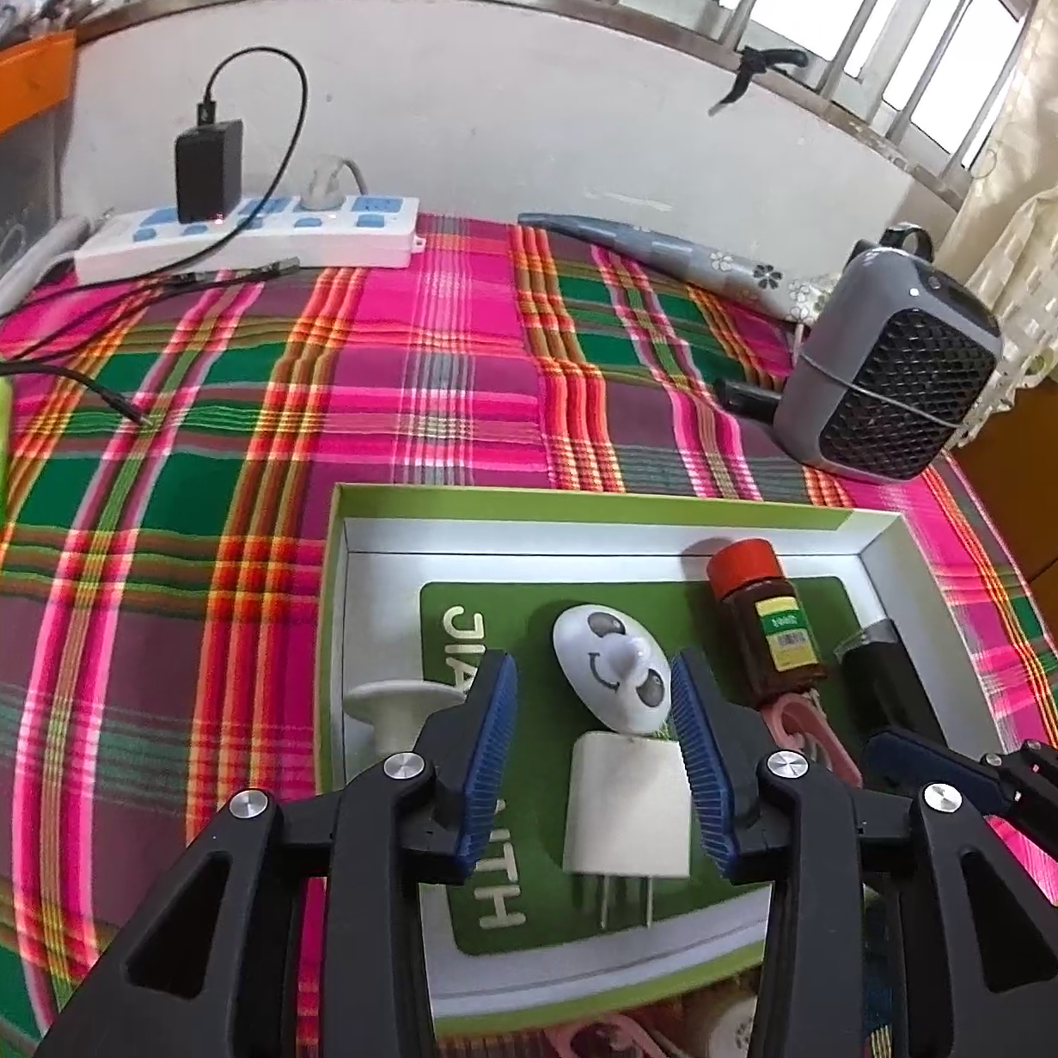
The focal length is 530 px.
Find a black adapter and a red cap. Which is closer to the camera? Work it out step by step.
Black adapter: at (201, 197), depth ≈ 21.8 cm
Red cap: at (750, 561), depth ≈ 18.0 cm
Comparison: 18.0 < 21.8
Answer: red cap
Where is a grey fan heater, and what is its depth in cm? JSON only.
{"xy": [902, 348], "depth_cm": 21.0}
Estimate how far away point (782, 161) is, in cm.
47.6
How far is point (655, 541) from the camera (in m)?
0.19
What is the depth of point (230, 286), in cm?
23.8
